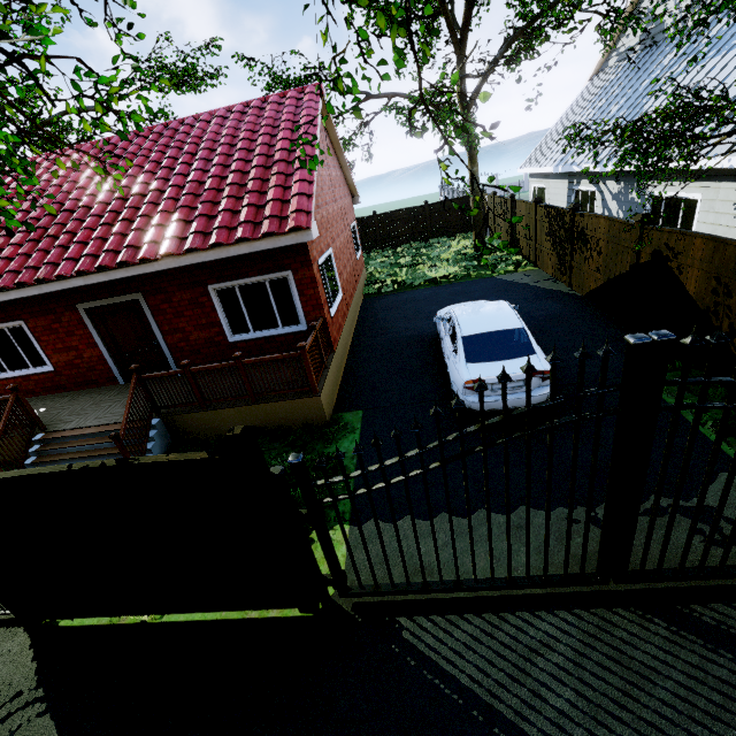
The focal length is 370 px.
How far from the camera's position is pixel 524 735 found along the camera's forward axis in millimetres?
3131

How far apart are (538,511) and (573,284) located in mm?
9145

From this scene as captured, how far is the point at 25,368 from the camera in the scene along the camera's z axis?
9836 millimetres

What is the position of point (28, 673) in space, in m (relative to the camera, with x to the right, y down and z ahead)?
(-4.06, 3.65, 4.39)

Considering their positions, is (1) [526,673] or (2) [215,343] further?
(2) [215,343]

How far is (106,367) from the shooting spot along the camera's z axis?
31.6 feet

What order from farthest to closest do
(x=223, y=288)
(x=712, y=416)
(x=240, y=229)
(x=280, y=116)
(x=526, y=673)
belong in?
(x=280, y=116) > (x=223, y=288) > (x=240, y=229) > (x=712, y=416) > (x=526, y=673)

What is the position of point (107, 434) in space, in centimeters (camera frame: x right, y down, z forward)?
(-551, 140, 778)

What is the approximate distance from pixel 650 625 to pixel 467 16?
19.0 meters

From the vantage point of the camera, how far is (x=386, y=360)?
973cm

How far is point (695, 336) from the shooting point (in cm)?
267

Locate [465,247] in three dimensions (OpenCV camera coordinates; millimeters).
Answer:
(5145, -6363, 19484)

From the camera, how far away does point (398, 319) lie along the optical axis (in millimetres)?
12367

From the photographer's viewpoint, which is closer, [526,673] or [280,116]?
[526,673]

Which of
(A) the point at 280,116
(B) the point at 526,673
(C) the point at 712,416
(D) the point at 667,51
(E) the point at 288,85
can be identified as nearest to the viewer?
(B) the point at 526,673

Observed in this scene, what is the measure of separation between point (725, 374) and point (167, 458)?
851 cm

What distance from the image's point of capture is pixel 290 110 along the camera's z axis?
31.8 ft

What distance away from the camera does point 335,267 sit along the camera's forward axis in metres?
10.4

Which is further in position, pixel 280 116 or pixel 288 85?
pixel 288 85

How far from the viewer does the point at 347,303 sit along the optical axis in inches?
463

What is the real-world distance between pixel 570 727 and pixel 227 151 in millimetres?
11759

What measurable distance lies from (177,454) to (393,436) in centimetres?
204

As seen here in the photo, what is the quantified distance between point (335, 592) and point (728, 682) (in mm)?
3774
